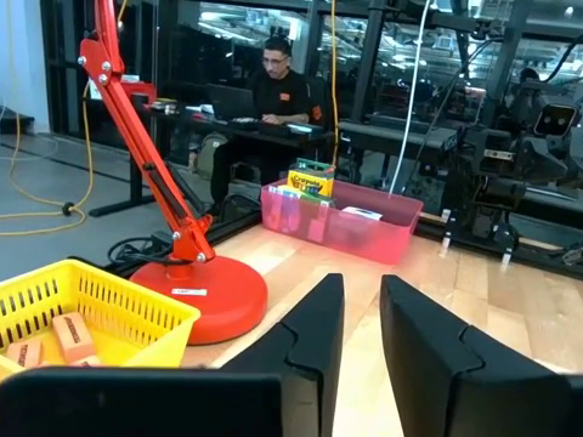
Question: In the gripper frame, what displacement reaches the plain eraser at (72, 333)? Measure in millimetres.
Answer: It's 227 millimetres to the left, 149 millimetres down and 186 millimetres forward.

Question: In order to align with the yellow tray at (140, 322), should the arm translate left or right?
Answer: The yellow tray at (140, 322)? left.

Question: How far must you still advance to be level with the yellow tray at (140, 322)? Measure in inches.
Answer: The yellow tray at (140, 322) is 7.7 inches ahead.

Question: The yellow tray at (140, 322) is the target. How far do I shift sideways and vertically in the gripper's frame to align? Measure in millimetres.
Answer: Aligning the claw with the yellow tray at (140, 322) in gripper coordinates takes 172 millimetres to the left and 144 millimetres down.

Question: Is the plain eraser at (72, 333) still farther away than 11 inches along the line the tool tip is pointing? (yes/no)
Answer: no

